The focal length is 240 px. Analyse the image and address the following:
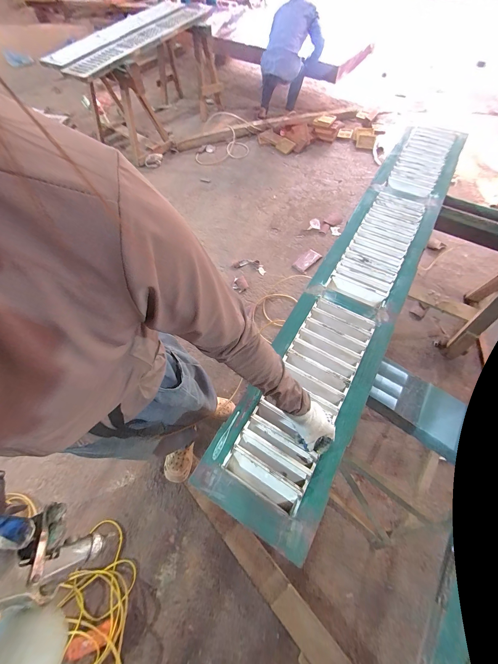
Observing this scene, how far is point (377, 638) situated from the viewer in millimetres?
875

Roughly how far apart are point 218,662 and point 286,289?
168.1cm

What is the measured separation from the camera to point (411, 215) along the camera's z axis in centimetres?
88.8

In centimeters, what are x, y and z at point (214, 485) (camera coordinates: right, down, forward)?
(-7.5, 33.7, 52.7)

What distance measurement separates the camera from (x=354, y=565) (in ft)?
3.191

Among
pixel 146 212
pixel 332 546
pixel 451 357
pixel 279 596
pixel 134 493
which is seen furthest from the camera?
pixel 451 357

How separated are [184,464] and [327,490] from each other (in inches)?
29.10

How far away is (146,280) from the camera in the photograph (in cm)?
18.3

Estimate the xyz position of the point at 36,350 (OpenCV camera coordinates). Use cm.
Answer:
(-15.8, 1.4, 17.8)

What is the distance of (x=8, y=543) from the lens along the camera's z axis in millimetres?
243

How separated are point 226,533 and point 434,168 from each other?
5.771 feet

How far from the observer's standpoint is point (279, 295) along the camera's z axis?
1.588 meters

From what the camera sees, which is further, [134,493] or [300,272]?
[300,272]

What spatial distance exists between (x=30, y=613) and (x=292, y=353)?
1.909 feet

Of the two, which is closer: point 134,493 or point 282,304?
point 134,493

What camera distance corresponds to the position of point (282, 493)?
1.723ft

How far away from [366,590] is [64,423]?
4.277 feet

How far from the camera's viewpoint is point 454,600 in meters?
0.433

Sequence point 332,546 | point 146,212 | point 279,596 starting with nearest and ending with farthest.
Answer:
1. point 146,212
2. point 279,596
3. point 332,546

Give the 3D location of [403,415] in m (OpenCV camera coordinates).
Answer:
(0.395, 0.213, 0.614)

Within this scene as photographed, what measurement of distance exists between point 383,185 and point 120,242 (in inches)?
45.07

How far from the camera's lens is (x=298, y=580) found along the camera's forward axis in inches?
37.92

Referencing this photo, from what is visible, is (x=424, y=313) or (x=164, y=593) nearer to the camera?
(x=164, y=593)
